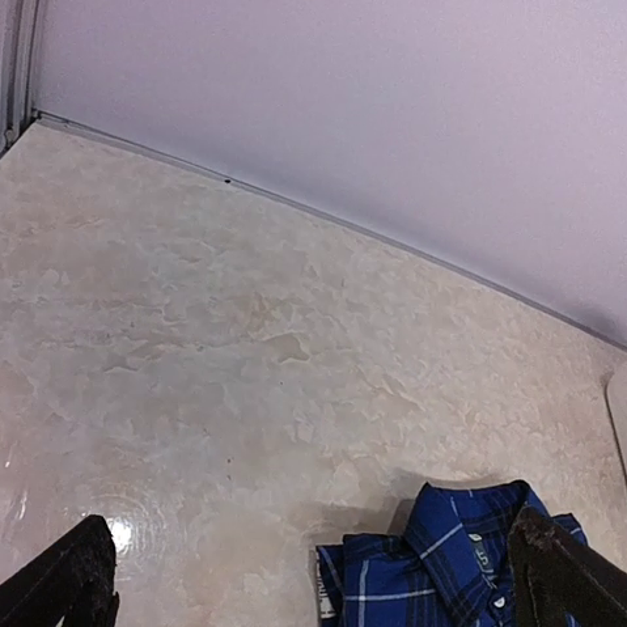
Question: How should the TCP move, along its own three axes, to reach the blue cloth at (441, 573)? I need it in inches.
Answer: right by 3.8, down by 8.0 and forward by 4.4

